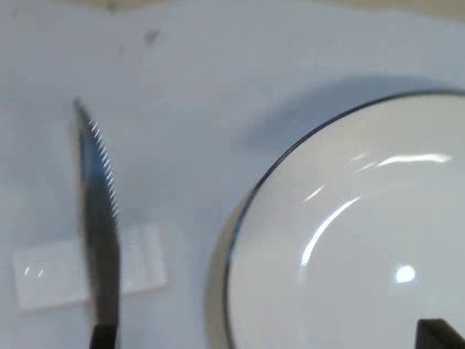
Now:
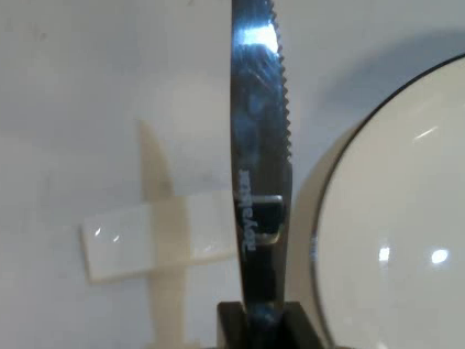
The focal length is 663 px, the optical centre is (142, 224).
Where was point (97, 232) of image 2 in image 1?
[26, 271]
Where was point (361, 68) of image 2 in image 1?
[280, 111]
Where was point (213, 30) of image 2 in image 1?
[143, 73]
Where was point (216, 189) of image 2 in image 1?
[138, 226]
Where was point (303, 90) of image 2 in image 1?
[226, 131]
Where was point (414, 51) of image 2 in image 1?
[332, 94]
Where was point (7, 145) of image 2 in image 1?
out of view
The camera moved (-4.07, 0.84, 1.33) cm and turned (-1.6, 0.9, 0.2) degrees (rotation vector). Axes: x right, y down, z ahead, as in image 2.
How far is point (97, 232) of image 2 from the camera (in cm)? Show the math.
Match in image 1: (26, 271)
Lens distortion: small
Corrected for the turn = (26, 271) rotated by (1.6, -0.9, -0.2) degrees = (16, 253)
Parallax in x = 16 - 97 = -81 px
Pixels from centre = 16 - 142 = -126 px
Depth = (focal length * move right - pixels from centre * move ahead) / parallax = (663 * (-4.07) - (-126) * 1.33) / (-81) = (-2698.41 - (-167.58)) / (-81) = -2530.83 / (-81) = 31.2 cm
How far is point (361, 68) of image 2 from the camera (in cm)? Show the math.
Match in image 1: (280, 111)
Lens distortion: small
Corrected for the turn = (280, 111) rotated by (1.6, -0.9, -0.2) degrees = (269, 92)
Parallax in x = 269 - 361 = -92 px
Pixels from centre = 269 - 142 = 127 px
Depth = (focal length * move right - pixels from centre * move ahead) / parallax = (663 * (-4.07) - 127 * 1.33) / (-92) = (-2698.41 - 168.91) / (-92) = -2867.32 / (-92) = 31.2 cm
